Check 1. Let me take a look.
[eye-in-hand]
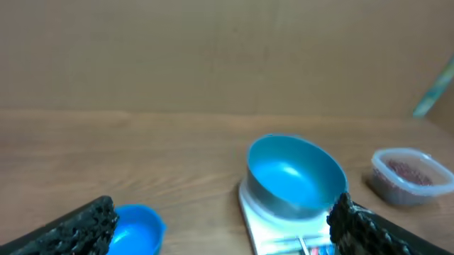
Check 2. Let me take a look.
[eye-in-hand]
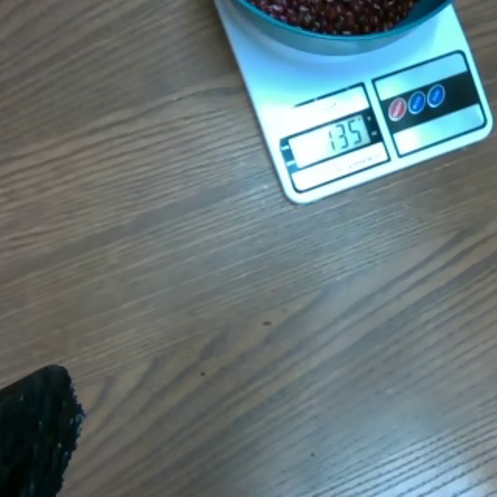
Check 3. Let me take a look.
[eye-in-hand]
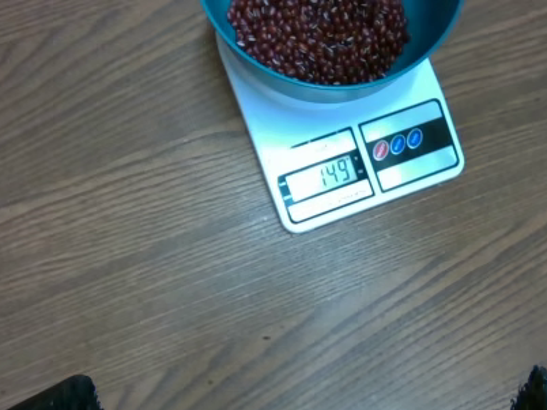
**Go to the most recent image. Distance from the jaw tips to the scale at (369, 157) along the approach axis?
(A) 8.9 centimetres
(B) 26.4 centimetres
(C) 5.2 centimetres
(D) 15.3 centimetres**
B

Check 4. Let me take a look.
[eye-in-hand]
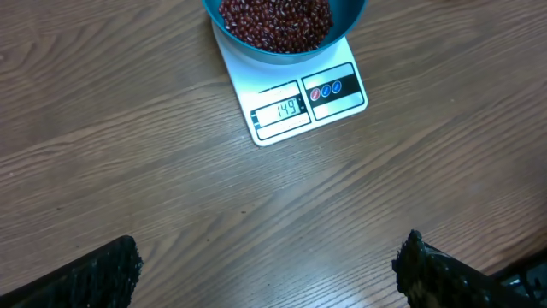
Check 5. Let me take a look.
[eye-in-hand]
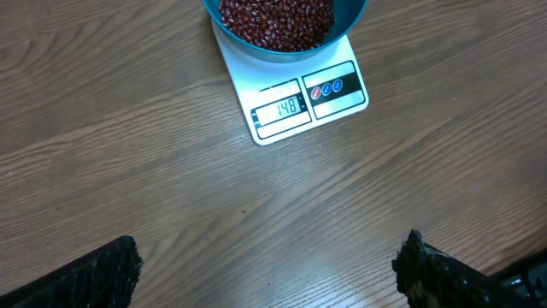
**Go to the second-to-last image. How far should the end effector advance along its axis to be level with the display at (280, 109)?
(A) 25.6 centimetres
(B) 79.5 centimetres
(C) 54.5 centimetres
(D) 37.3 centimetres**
A

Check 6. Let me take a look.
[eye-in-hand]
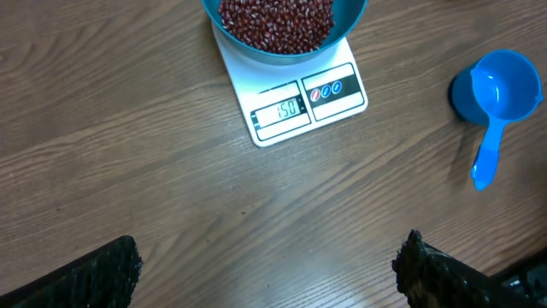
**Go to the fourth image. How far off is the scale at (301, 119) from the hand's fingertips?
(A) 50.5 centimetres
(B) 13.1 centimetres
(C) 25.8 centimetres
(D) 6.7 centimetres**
C

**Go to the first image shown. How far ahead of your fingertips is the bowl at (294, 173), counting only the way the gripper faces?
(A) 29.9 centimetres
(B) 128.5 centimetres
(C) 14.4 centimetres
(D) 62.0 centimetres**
A

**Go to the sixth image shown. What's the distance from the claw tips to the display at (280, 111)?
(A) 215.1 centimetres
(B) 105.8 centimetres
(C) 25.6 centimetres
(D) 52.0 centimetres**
C

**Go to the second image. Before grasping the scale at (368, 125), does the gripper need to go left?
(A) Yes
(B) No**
B

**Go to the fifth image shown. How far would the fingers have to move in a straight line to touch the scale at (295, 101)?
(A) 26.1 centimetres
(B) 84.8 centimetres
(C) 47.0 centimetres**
A

